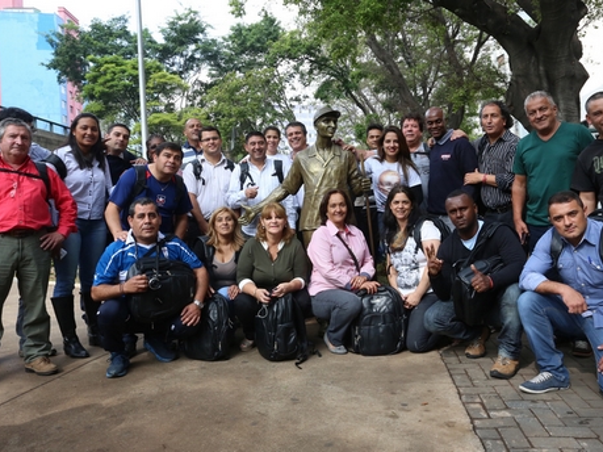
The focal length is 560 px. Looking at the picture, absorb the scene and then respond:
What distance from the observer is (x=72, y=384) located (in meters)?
4.11

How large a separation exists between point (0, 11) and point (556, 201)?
77.3 meters

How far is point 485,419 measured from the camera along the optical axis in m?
3.10

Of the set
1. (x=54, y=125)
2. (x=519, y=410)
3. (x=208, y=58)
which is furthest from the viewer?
(x=208, y=58)

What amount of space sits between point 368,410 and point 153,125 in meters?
22.5

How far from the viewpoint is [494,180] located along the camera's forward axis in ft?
15.1

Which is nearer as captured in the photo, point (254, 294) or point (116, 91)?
point (254, 294)

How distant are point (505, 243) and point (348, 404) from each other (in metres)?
1.65

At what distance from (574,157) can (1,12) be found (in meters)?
76.3

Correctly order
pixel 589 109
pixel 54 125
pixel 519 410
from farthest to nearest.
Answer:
1. pixel 54 125
2. pixel 589 109
3. pixel 519 410

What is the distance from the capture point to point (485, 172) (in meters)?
4.80

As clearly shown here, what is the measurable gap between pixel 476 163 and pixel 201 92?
2467 cm

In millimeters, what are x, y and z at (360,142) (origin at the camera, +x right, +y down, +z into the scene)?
(2788, -3923, 26104)

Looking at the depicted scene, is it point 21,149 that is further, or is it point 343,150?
point 343,150

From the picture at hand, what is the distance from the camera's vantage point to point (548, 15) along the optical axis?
25.4ft

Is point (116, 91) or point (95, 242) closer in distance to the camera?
point (95, 242)

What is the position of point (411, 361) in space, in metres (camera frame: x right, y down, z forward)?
(0.86, 1.06, 4.29)

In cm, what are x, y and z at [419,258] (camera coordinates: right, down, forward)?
(100, 27, 464)

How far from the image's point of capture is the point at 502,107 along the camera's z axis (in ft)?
15.5

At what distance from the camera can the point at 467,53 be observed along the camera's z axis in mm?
20500

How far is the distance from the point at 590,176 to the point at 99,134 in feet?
13.1

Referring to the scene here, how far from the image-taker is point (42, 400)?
12.5 ft

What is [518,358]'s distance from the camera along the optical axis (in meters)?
3.86
